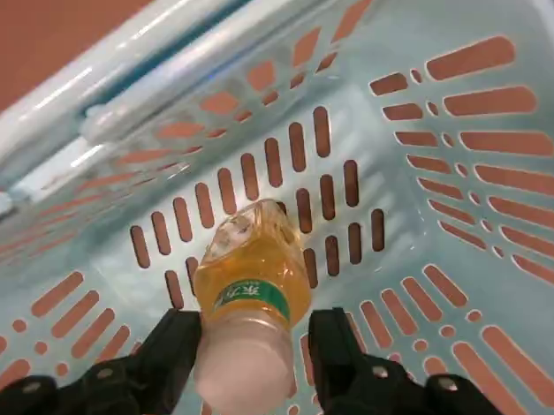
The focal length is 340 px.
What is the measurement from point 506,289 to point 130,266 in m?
0.274

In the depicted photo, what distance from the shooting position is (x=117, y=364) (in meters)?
0.099

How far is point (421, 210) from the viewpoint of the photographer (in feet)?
0.903

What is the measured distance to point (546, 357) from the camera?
16.8cm

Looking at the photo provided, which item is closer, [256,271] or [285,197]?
[256,271]

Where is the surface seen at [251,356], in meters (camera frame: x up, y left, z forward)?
(-0.056, 0.010, 0.128)

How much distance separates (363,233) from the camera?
0.940 ft

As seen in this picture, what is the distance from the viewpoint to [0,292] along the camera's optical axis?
200 mm

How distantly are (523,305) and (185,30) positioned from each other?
0.215 m

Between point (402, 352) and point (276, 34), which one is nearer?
point (276, 34)

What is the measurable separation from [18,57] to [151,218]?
0.480 feet

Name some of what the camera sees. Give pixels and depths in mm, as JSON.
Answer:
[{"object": "juice bottle", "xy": [251, 283], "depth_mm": 165}]

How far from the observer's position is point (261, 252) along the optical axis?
0.188m

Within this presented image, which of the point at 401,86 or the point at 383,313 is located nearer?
the point at 401,86

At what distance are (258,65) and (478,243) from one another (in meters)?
0.186

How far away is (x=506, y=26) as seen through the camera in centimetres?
10.8

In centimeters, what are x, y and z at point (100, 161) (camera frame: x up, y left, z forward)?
(1.4, 5.5, 10.5)

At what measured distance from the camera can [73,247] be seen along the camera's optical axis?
265mm
